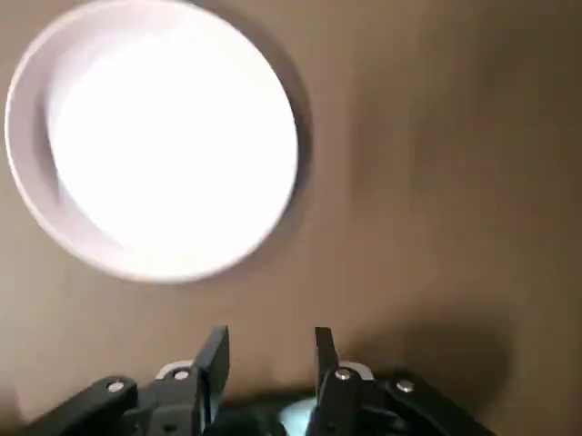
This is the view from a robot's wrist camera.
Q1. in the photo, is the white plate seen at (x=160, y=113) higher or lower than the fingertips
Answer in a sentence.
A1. The white plate seen at (x=160, y=113) is higher in the photo.

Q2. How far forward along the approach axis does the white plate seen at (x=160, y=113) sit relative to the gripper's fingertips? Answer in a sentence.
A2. The white plate seen at (x=160, y=113) lies ahead of the gripper tips, along the gripper axis, by 10.6 cm.

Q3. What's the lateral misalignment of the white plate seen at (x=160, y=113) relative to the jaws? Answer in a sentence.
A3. The arm's lateral step to align the jaws with the white plate seen at (x=160, y=113) is 8.5 cm to the left.

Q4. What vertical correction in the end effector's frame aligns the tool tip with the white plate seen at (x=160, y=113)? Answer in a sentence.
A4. For the arm to point straight at the white plate seen at (x=160, y=113), its up/down shift in gripper coordinates is 11.8 cm up.

